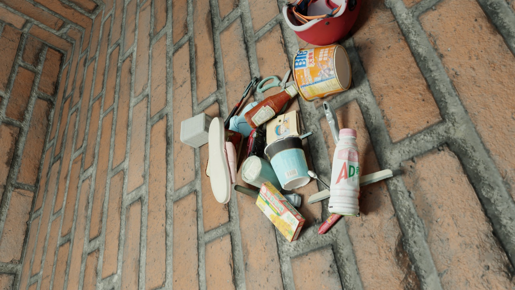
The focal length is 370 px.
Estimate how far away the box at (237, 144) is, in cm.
119.5
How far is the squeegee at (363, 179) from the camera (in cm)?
93.7
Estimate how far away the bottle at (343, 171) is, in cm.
84.8
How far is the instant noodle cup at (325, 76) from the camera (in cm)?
99.5
